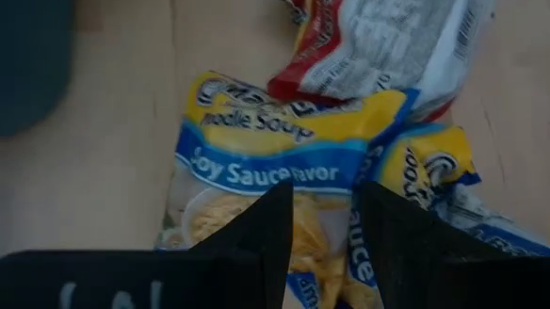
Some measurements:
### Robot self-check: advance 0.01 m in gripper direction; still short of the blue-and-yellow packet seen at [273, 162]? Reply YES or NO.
YES

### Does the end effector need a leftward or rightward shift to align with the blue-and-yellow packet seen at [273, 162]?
Easy: left.

